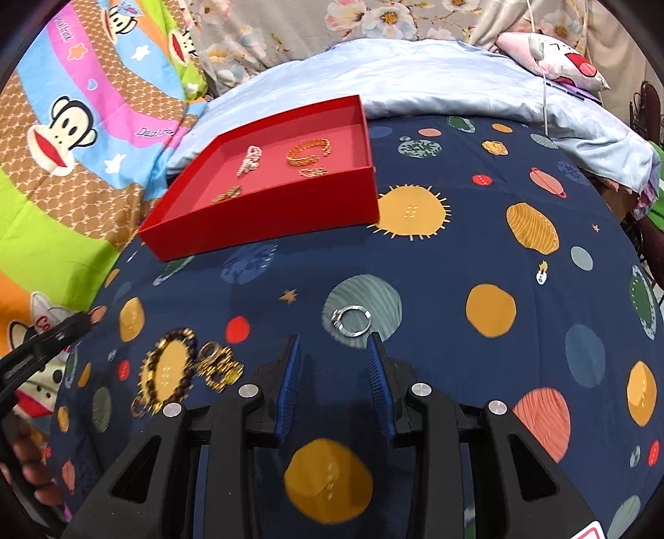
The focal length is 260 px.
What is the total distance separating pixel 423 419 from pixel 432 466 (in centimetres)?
1.9

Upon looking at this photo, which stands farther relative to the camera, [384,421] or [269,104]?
[269,104]

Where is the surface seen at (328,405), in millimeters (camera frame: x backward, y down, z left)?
(-127, 68, 3)

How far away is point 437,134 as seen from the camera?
0.894 ft

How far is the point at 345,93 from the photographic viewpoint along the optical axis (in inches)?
14.24

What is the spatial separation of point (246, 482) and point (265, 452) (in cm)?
9.2

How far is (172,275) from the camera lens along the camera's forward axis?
222 millimetres

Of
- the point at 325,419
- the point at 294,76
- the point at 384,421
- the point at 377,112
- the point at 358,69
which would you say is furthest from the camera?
the point at 294,76

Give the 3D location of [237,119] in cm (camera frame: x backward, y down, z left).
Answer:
(-41.5, -31.8, 19.1)

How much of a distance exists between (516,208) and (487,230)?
0.046 m

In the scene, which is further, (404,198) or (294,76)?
(294,76)

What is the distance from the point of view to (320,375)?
0.139 m

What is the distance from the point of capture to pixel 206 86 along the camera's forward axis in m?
0.709

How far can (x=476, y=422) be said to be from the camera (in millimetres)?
61

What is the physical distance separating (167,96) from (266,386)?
32.95 inches

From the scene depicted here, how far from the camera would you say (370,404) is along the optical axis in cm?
12.2

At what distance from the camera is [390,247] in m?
0.178
